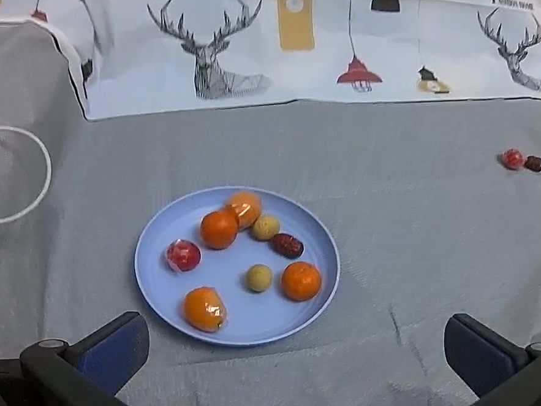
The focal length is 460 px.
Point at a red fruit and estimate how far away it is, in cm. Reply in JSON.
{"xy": [182, 255], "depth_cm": 41.8}
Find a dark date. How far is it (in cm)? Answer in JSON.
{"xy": [534, 164], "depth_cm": 62.4}
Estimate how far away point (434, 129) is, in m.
0.669
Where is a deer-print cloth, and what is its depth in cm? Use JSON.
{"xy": [375, 43], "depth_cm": 76.4}
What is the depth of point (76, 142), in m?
0.540
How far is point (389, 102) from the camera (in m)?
0.711
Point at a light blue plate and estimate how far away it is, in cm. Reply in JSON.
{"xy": [166, 289], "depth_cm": 41.1}
